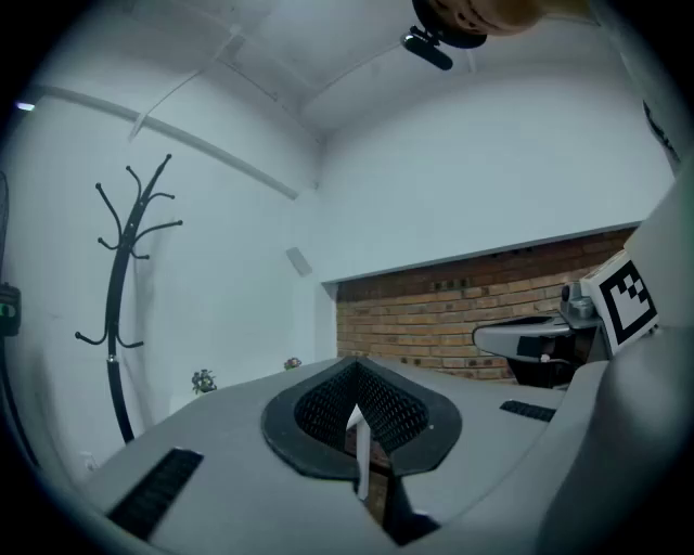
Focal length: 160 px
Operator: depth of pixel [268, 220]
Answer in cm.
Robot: 106.6 cm
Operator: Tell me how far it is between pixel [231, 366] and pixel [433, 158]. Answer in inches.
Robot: 66.5 in
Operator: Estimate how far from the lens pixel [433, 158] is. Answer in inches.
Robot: 32.5 in
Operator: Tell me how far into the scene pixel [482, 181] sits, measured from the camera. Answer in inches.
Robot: 25.7 in
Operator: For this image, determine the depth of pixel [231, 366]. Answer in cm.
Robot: 71.1 cm
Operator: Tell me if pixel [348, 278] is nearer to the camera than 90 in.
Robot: yes
